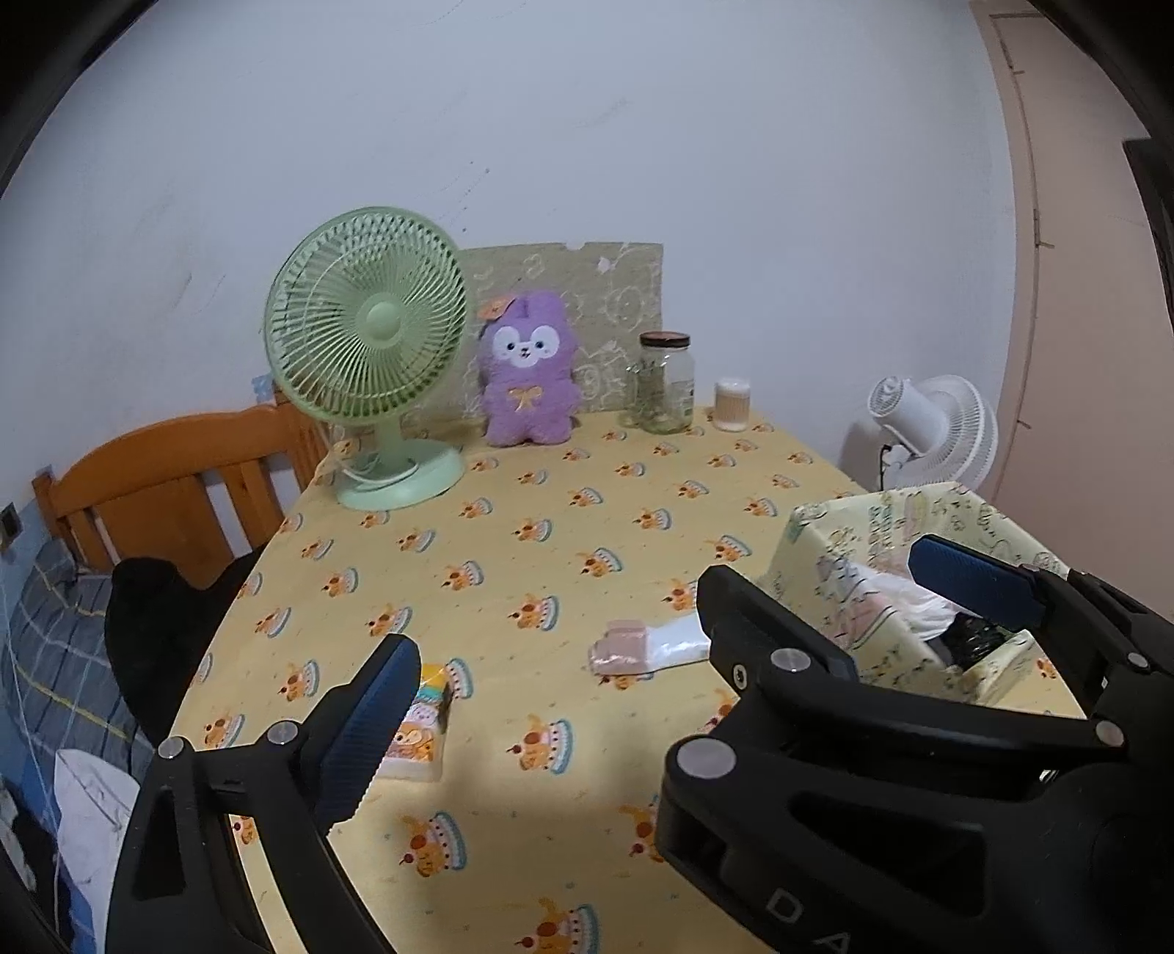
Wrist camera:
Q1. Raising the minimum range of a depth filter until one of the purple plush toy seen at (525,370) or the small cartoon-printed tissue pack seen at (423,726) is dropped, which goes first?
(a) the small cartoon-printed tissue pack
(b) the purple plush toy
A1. a

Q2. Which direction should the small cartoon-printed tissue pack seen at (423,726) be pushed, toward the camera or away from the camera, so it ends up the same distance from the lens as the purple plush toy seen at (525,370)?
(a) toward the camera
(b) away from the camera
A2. b

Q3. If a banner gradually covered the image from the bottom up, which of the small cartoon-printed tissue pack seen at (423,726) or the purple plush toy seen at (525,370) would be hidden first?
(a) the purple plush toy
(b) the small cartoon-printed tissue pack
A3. b

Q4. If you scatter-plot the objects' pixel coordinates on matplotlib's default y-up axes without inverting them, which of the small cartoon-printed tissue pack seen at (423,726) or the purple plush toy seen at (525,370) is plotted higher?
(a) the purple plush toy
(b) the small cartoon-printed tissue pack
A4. b

